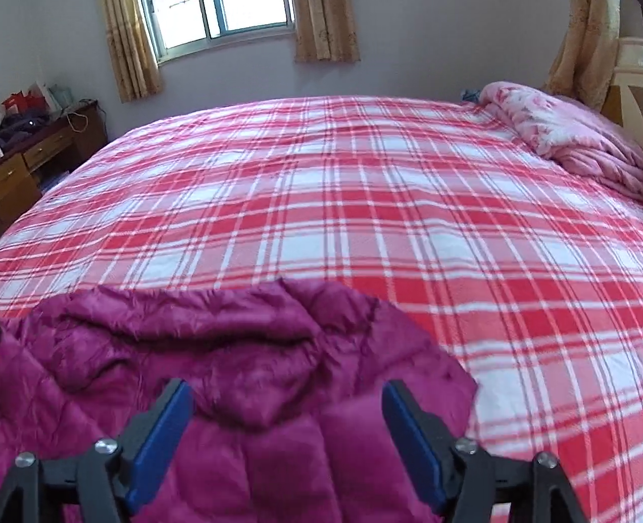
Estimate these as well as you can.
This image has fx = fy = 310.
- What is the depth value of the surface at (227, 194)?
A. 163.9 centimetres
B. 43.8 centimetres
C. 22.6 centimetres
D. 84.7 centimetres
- B
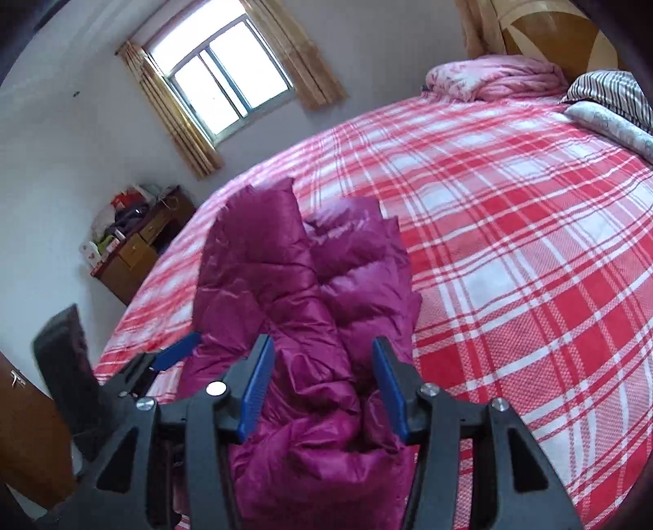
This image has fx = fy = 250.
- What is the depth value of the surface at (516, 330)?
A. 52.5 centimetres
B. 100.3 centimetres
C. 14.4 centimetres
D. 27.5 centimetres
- C
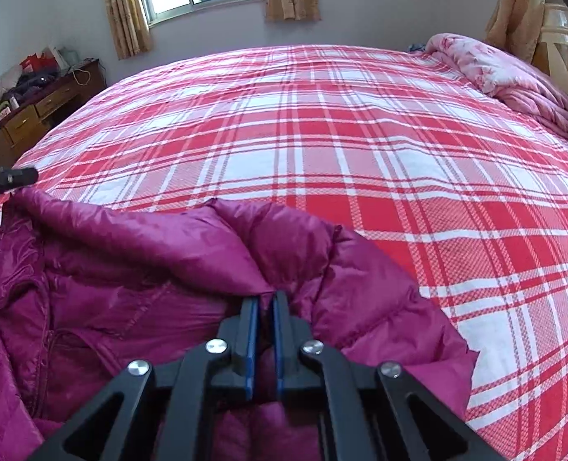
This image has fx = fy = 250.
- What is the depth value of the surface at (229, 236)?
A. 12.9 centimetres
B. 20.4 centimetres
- A
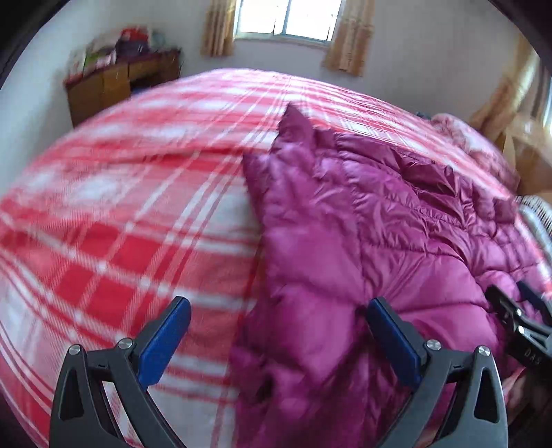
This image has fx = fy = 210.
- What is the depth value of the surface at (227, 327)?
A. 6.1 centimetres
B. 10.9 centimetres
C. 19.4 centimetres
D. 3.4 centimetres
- B
